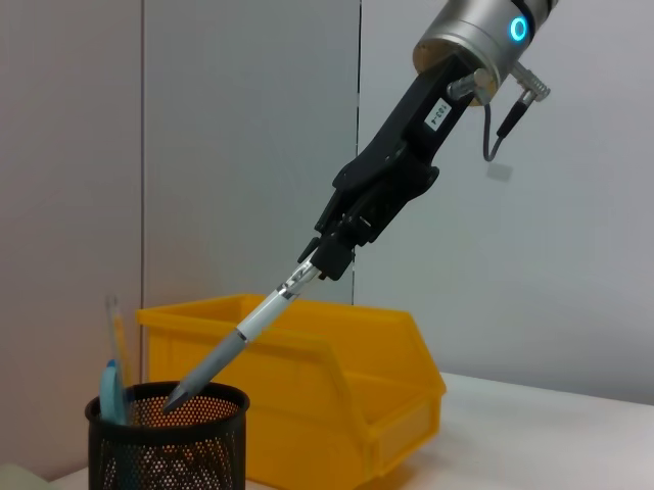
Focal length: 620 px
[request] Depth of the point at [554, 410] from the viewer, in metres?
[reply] about 0.663 m
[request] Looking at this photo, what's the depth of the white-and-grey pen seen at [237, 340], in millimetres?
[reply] about 362 mm
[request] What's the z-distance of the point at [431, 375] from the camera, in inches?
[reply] about 20.3 in
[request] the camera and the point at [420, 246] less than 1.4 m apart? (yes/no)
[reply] yes
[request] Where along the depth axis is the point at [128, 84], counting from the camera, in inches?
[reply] about 20.1 in
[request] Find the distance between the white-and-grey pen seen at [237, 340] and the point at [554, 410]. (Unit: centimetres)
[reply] about 43.8 cm
